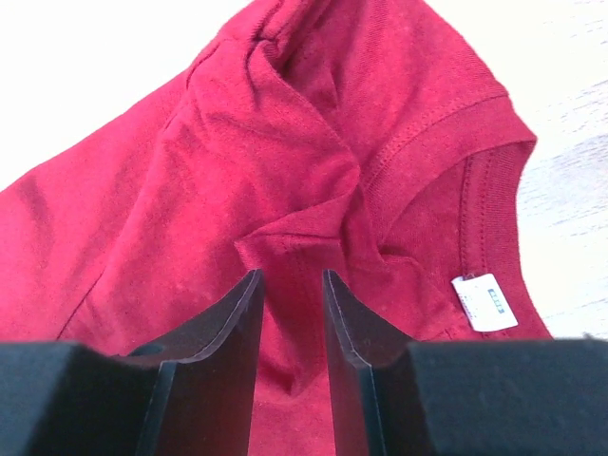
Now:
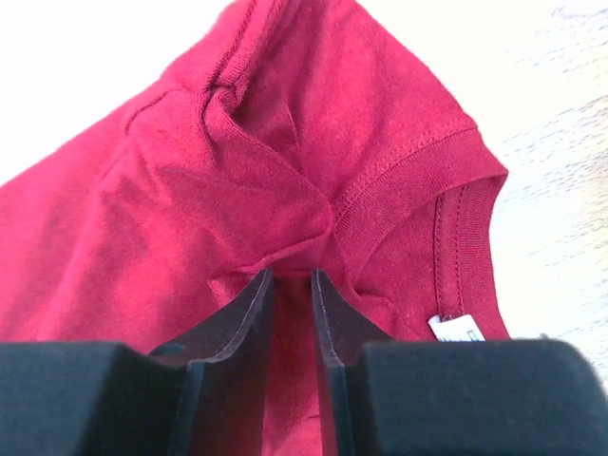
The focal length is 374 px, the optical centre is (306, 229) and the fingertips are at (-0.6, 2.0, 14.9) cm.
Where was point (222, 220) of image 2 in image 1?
[262, 171]
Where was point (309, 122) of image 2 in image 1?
[349, 88]
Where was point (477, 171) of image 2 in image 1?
[505, 136]
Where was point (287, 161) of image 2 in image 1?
[320, 114]
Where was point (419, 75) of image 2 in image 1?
[454, 45]
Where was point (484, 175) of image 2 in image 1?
[511, 140]
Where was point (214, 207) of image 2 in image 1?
[255, 157]
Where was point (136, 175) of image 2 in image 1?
[192, 123]
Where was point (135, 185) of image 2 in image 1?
[191, 133]
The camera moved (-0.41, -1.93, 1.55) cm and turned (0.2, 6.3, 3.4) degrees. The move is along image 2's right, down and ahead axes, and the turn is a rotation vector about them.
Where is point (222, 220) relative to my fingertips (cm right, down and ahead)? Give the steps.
In image 1: (262, 171)
Lens distortion: small
With the camera's turn undone = (262, 171) rotated by (-0.2, -6.3, -3.4) degrees = (216, 175)
Disparity in y = 175 − 220 = -45 px
Pixels from centre = 175 − 229 = -54 px
Depth = (focal length × move down − pixels from centre × move ahead) ÷ disparity = (374 × (-1.93) − (-54) × 1.55) ÷ (-45) = (-721.82 − (-83.7)) ÷ (-45) = -638.12 ÷ (-45) = 14.2 cm
Right of the camera = (x − centre x) × depth ÷ focal length = (222 − 306) × 14.2 ÷ 374 = -3.2 cm
Down from the camera = (y − centre y) × depth ÷ focal length = (220 − 229) × 14.2 ÷ 374 = -0.3 cm
Offset = (right, down, depth) − fingertips = (-3.2, -0.3, 14.2) − (-0.6, 2.0, 14.9) = (-2.6, -2.3, -0.7) cm
Would closing now pinch that exact spot? no
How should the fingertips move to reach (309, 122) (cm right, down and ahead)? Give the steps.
In image 1: (349, 88)
Lens distortion: small
With the camera's turn undone = (349, 88) rotated by (-0.2, -6.3, -3.4) degrees = (299, 89)
Disparity in y = 89 − 122 = -33 px
Pixels from centre = 89 − 229 = -140 px
Depth = (focal length × move down − pixels from centre × move ahead) ÷ disparity = (374 × (-1.93) − (-140) × 1.55) ÷ (-33) = (-721.82 − (-217)) ÷ (-33) = -504.82 ÷ (-33) = 15.3 cm
Right of the camera = (x − centre x) × depth ÷ focal length = (309 − 306) × 15.3 ÷ 374 = 0.1 cm
Down from the camera = (y − centre y) × depth ÷ focal length = (122 − 229) × 15.3 ÷ 374 = -4.4 cm
Offset = (right, down, depth) − fingertips = (0.1, -4.4, 15.3) − (-0.6, 2.0, 14.9) = (0.7, -6.4, 0.4) cm
Would closing now pinch that exact spot? no
